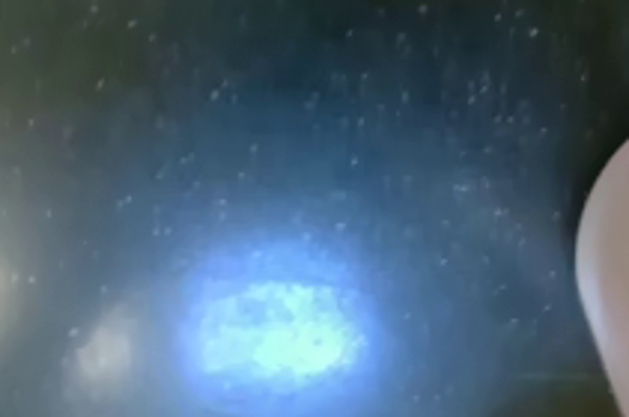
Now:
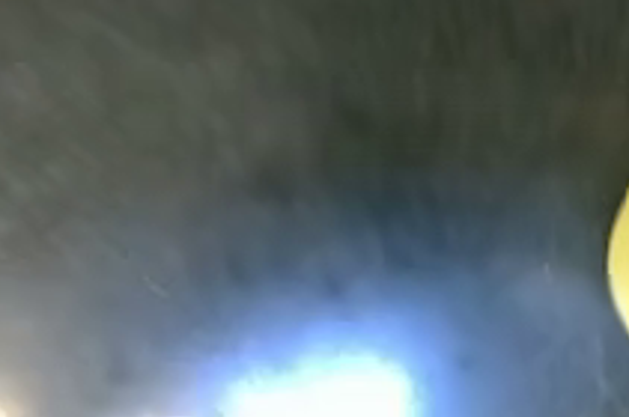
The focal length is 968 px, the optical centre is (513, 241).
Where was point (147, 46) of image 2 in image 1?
out of view
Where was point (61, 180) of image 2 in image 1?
out of view
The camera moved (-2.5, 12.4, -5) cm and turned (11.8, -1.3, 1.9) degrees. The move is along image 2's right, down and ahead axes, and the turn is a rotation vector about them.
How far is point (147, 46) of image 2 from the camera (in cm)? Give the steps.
Match in image 1: out of view, so can't triangulate
Depth by eye ≈ 20.4 cm
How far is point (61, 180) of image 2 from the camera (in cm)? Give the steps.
Match in image 1: out of view, so can't triangulate
Depth by eye ≈ 20.2 cm
